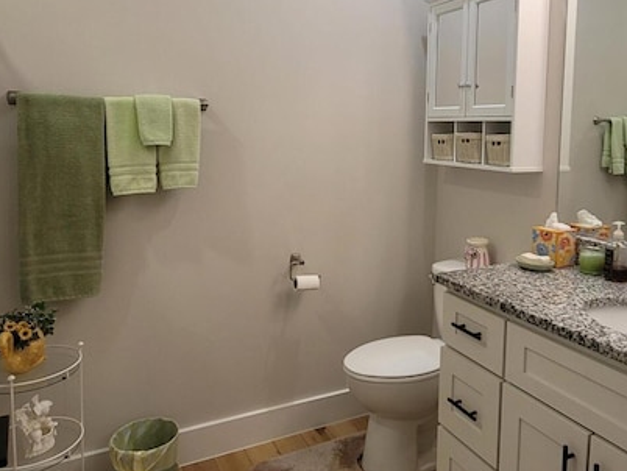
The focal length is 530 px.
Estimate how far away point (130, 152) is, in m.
1.890
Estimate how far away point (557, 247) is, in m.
1.897
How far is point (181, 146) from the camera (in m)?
1.972
